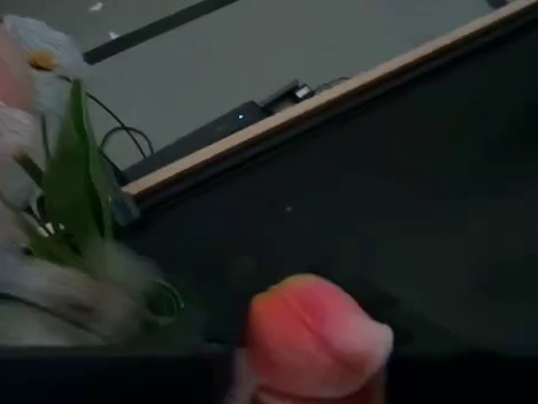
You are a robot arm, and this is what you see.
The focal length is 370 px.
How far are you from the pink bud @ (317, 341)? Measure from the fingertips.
1.4 inches.
